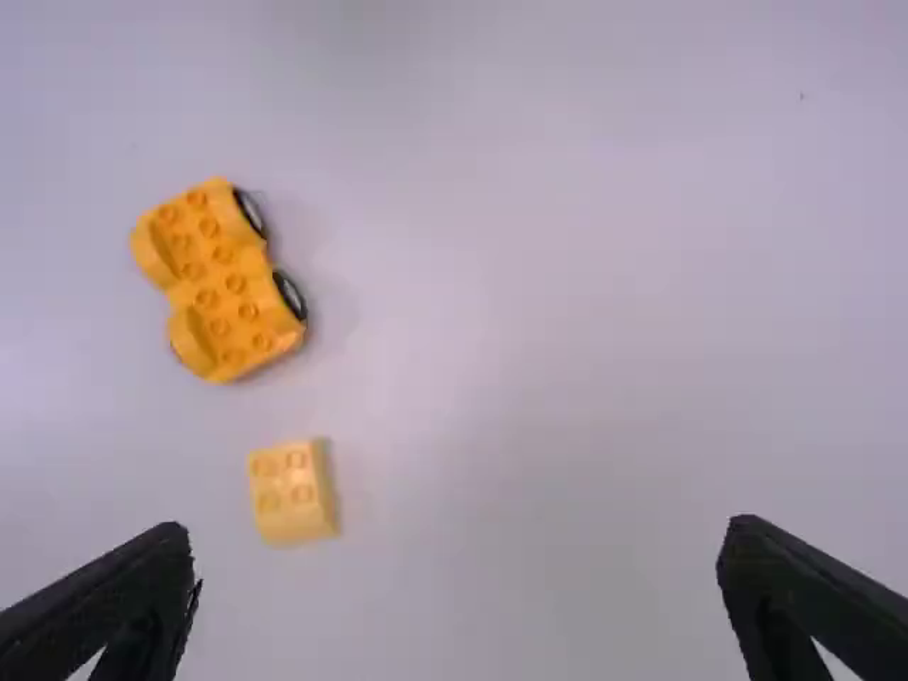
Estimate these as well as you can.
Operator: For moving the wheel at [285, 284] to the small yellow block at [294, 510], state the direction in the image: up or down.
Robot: down
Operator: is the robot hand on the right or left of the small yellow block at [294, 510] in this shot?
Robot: right
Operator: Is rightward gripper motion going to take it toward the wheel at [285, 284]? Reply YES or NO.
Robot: NO
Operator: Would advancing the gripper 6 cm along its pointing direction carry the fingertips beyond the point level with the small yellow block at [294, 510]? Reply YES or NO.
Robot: NO
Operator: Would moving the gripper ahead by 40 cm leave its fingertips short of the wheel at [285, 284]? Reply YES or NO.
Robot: NO
